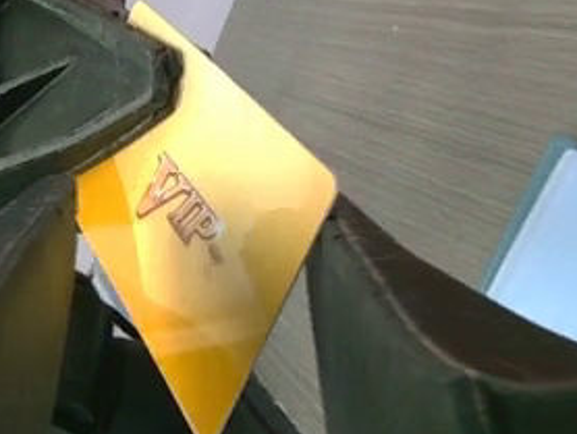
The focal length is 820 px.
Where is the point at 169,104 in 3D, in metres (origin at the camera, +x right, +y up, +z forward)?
(-0.025, 0.023, 0.165)

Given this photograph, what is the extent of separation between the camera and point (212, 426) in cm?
14.3

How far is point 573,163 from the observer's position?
0.311 meters

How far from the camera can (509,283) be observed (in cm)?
32.3

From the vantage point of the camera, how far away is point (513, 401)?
0.179ft

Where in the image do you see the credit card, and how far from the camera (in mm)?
(210,231), 151 mm

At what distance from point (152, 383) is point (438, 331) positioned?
412mm

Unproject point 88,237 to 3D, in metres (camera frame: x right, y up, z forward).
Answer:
(-0.045, -0.004, 0.179)

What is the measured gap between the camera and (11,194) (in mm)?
197

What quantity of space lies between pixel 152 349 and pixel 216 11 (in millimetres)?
619

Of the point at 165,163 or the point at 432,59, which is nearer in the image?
the point at 165,163

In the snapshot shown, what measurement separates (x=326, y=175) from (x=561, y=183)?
0.672 feet

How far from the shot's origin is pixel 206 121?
0.514ft

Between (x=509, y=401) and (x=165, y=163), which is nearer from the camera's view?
(x=509, y=401)

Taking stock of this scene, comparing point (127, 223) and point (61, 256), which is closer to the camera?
point (61, 256)

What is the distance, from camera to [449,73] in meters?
0.411

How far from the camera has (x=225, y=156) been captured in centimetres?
15.1

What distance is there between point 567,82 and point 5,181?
243 mm
